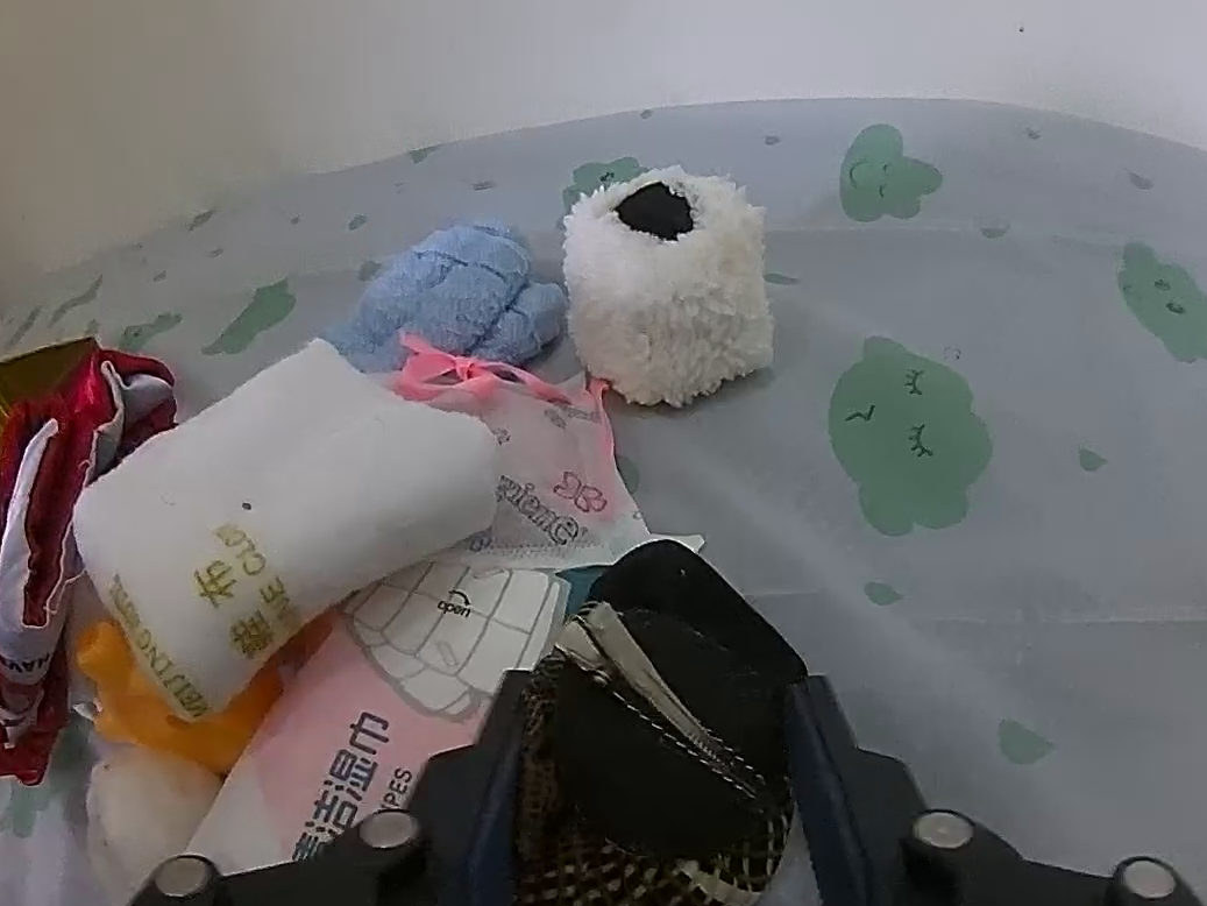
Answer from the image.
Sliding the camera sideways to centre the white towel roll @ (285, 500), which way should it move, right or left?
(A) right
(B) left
B
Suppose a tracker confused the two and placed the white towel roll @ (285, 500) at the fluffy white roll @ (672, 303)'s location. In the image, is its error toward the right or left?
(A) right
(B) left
A
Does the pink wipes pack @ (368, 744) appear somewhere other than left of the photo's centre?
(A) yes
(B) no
B
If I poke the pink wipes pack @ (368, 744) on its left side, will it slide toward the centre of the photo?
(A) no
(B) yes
B
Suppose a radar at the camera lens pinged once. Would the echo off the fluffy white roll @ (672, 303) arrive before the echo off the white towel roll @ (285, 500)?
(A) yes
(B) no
B
